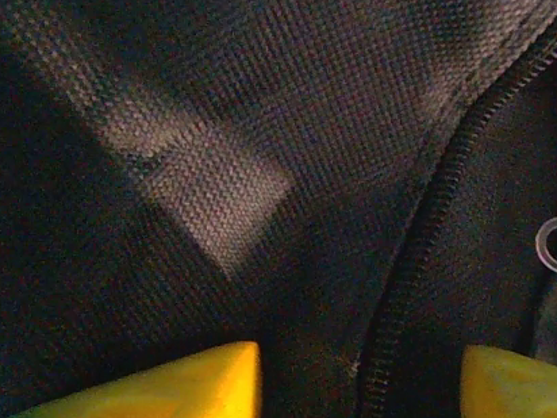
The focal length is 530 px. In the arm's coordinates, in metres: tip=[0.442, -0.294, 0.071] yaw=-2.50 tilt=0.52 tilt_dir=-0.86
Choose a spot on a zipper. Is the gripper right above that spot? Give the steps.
Zipper: at (390, 319)
Going straight down, the gripper lands at: (359, 373)
Offset right in the image ≈ 0.006 m
Offset up in the image ≈ 0.009 m
Image right, in the arm's axes = (cos(yaw), sin(yaw)) = (cos(-2.50), sin(-2.50)) = (-0.801, -0.598)
Image up, in the arm's axes = (-sin(yaw), cos(yaw)) = (0.598, -0.801)
Move = offset right × image right + offset up × image up = 0.006 × (-0.801, -0.598) + 0.009 × (0.598, -0.801) = (0.001, -0.011) m
Target = tip + move = (0.442, -0.294) + (0.001, -0.011) = (0.443, -0.305) m
Length of the move = √(0.001² + (-0.011)²) = 0.011 m
Lined up (within 0.02 m)? 0.011 < 0.02, so yes
